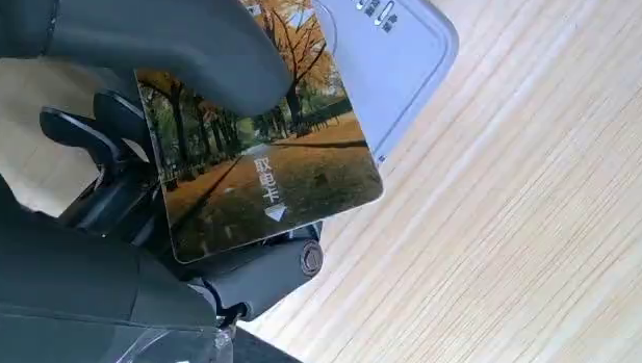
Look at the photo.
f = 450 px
Input: Are the camera and point x=378, y=300 separated by more than 5.5 in? (Y/N)
Output: Y
Input: Under 3.9 in from the camera, point x=288, y=329? (Y/N)
Output: N
Input: What is the depth value of point x=509, y=11?
Output: That's 6.9 in.
Input: What's the range from the camera to point x=605, y=199?
Output: Somewhere near 8.8 in.
Input: please estimate depth for point x=477, y=132
Output: 7.5 in, roughly.
Input: How far does the camera sit from point x=474, y=26?
Output: Roughly 6.8 in.
